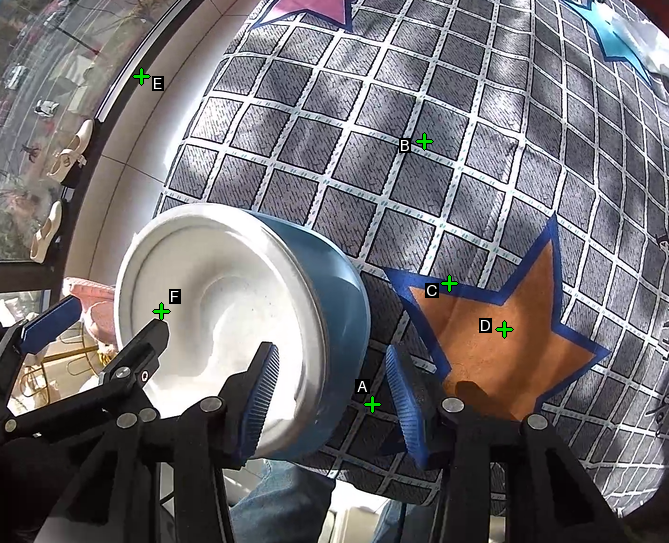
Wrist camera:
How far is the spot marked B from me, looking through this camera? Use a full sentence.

The spot marked B has a depth from the camera of 173mm.

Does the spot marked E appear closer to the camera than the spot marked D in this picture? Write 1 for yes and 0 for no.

0

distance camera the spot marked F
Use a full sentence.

The distance between the lens and the spot marked F is 159mm.

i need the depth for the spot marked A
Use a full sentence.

The camera sees the spot marked A at a depth of 181mm.

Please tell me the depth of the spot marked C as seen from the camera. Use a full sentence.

The distance between the lens and the spot marked C is 174mm.

